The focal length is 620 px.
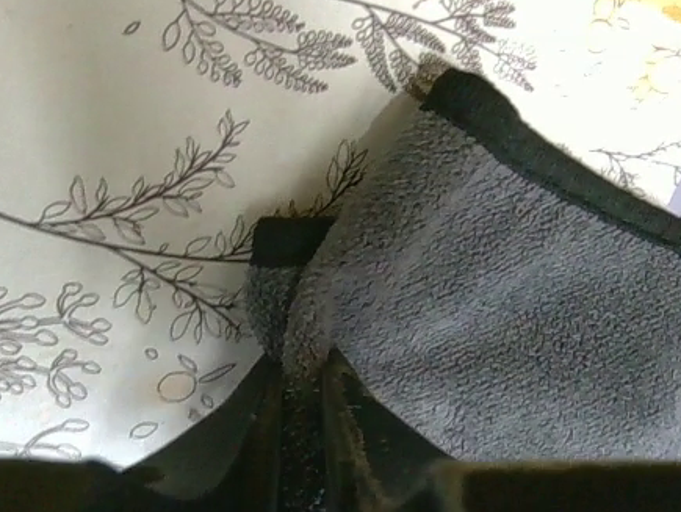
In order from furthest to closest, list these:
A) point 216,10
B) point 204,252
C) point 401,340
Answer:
point 401,340 → point 204,252 → point 216,10

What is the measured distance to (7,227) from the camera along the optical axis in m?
0.110

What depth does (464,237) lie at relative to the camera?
14.7 centimetres

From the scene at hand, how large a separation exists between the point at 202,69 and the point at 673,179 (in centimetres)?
14.5

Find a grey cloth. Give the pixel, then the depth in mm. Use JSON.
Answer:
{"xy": [504, 290], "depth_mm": 158}

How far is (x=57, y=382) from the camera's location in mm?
128

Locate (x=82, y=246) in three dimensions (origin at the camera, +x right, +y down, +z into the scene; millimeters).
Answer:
(-51, -2, 118)

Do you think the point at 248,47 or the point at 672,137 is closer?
the point at 248,47

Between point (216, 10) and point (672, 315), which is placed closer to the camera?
point (216, 10)

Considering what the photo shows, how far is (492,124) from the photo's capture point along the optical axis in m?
0.139

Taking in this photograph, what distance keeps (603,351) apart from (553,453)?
3.2 cm

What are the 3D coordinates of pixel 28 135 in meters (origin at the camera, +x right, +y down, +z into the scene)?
(-0.055, -0.021, 0.105)

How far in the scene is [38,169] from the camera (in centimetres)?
10.8

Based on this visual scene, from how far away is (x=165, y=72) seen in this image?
0.362 ft

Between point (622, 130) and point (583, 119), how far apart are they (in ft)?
0.052

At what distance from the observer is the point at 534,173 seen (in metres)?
0.149

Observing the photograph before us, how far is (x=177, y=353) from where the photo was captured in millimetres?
138
